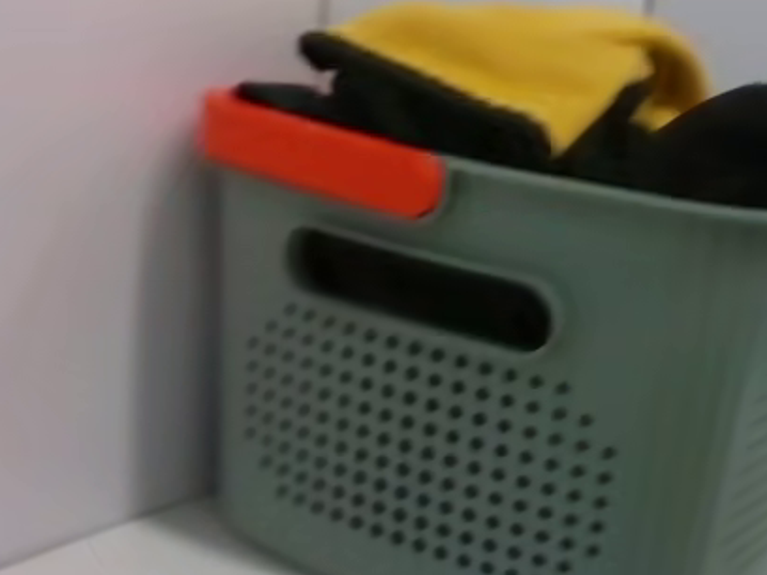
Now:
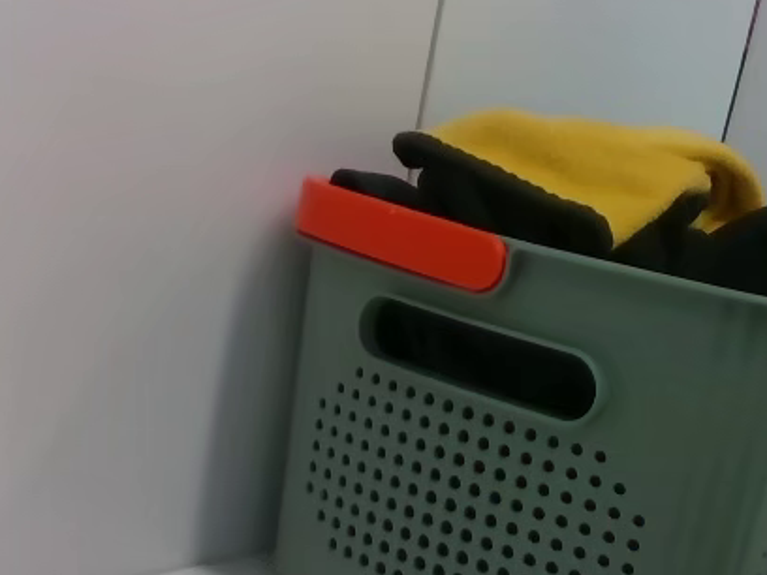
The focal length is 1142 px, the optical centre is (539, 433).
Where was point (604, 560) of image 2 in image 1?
[576, 495]
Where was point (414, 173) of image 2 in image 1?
[326, 76]
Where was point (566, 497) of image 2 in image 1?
[530, 431]
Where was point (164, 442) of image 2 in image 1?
[85, 401]
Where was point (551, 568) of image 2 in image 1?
[520, 505]
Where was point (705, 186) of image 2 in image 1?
[647, 73]
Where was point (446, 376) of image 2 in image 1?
[386, 310]
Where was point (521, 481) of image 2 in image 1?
[479, 418]
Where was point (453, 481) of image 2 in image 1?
[406, 421]
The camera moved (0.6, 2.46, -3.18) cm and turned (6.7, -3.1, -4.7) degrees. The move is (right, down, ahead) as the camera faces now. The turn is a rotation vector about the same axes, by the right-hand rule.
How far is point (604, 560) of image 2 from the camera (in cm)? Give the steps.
Match in image 1: (576, 495)
Lens distortion: small
Corrected for the turn = (576, 495) rotated by (-6.7, 3.1, 4.7) degrees = (628, 636)
Shift in y = 636 − 560 = 76 px
Pixels from centre = 636 − 433 = 203 px
Depth = (focal length × move down − pixels from centre × move ahead) ÷ shift = (1142 × 2.46 − 203 × (-3.18)) ÷ 76 = (2809.32 − (-645.54)) ÷ 76 = 3454.86 ÷ 76 = 45.5 cm
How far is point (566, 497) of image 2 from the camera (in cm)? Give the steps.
Match in image 1: (530, 431)
Lens distortion: small
Corrected for the turn = (530, 431) rotated by (-6.7, 3.1, 4.7) degrees = (587, 567)
Shift in y = 567 − 497 = 70 px
Pixels from centre = 567 − 433 = 134 px
Depth = (focal length × move down − pixels from centre × move ahead) ÷ shift = (1142 × 2.46 − 134 × (-3.18)) ÷ 70 = (2809.32 − (-426.12)) ÷ 70 = 3235.44 ÷ 70 = 46.2 cm
